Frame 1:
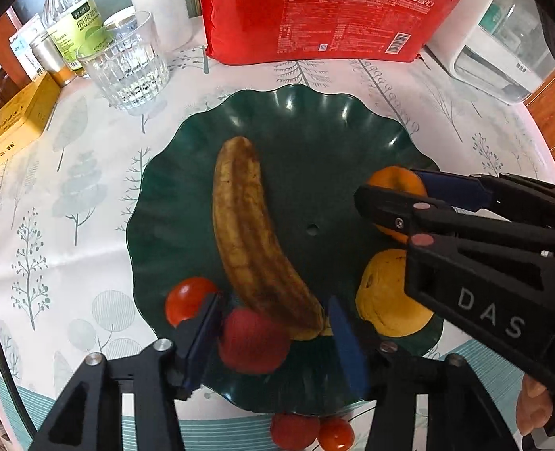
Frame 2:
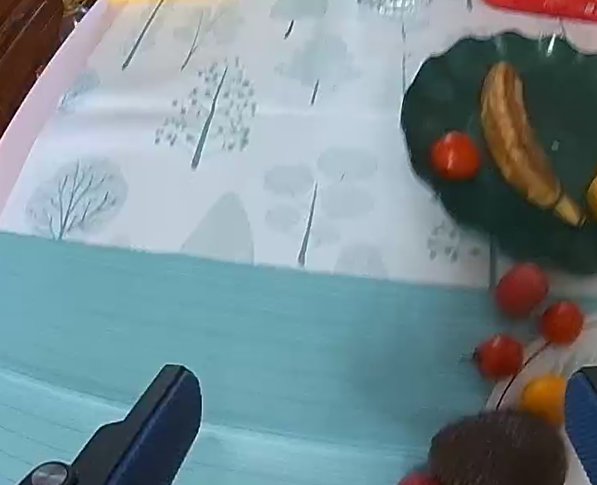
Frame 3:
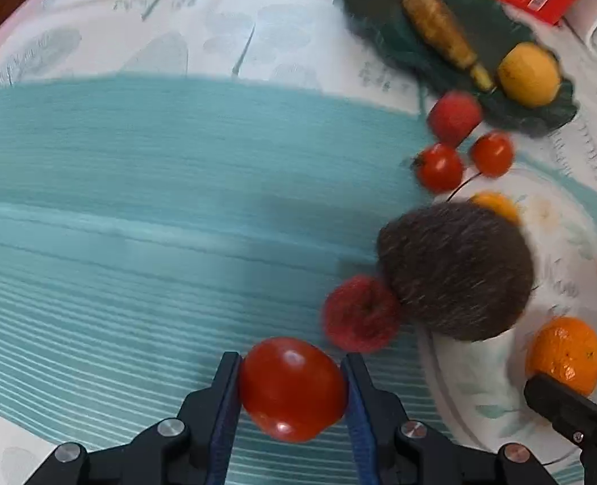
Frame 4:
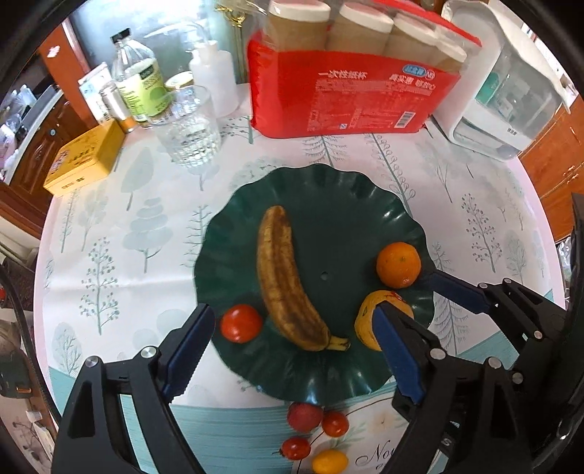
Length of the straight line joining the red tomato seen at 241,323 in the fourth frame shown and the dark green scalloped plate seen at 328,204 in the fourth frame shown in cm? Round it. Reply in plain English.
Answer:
Approximately 15 centimetres.
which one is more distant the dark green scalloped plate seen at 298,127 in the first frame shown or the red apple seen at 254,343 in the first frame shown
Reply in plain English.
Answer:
The dark green scalloped plate is further.
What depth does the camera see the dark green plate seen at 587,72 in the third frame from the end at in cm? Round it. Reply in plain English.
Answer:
39 centimetres, roughly.
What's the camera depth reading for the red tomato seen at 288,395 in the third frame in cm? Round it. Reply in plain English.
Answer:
Around 9 centimetres.
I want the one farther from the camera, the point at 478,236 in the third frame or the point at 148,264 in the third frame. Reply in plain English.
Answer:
I'd go with the point at 148,264 in the third frame.
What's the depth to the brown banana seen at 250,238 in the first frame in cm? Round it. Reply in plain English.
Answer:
The brown banana seen at 250,238 in the first frame sits about 13 centimetres away.
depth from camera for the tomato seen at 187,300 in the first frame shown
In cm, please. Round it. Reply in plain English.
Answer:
Roughly 12 centimetres.
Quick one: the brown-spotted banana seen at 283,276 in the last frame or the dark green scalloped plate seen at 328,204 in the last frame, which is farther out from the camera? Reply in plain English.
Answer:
The dark green scalloped plate is further away.
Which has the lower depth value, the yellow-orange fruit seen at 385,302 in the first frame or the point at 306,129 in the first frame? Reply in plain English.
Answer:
The yellow-orange fruit seen at 385,302 in the first frame sits closer.
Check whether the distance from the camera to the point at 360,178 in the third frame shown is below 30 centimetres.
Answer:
Yes.
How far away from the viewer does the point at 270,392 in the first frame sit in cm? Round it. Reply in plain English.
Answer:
13 centimetres, roughly.
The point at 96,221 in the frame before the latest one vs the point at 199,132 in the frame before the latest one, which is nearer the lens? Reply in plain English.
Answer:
That would be the point at 96,221 in the frame before the latest one.
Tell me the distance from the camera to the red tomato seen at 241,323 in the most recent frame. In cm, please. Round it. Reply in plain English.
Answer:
18 centimetres or so.
